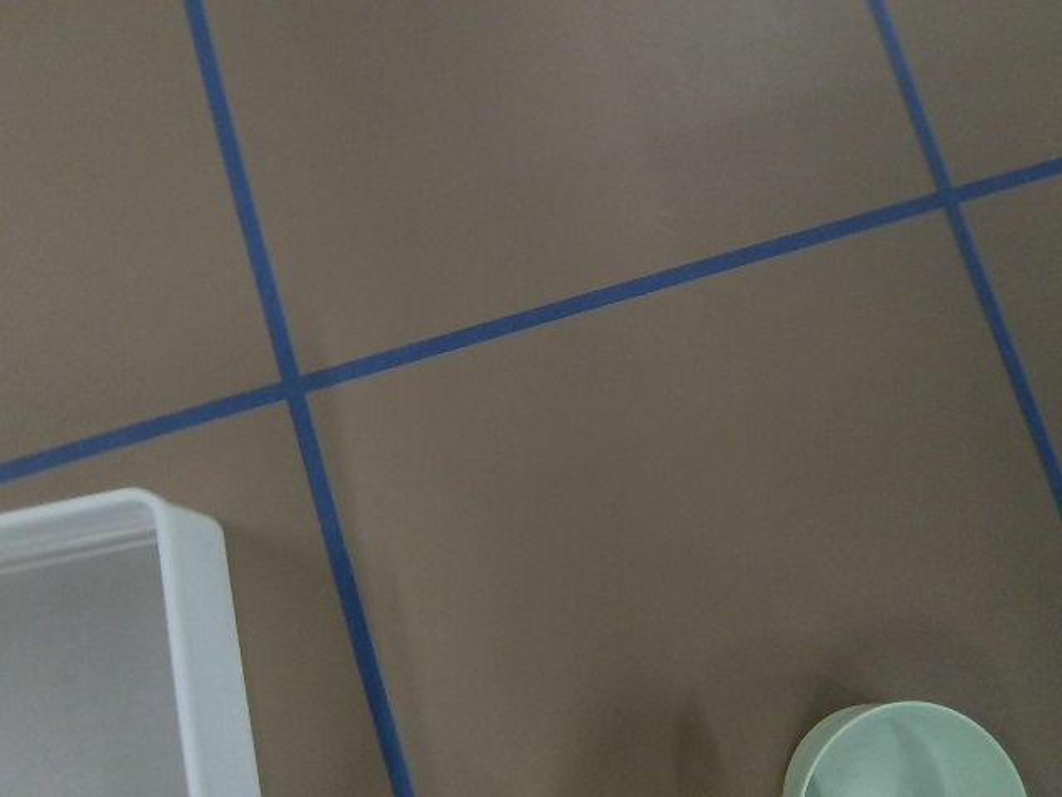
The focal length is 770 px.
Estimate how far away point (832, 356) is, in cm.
44.1
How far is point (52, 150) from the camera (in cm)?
42.2
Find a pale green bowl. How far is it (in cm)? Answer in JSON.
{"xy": [890, 748], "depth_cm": 40.8}
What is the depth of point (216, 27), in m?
0.44
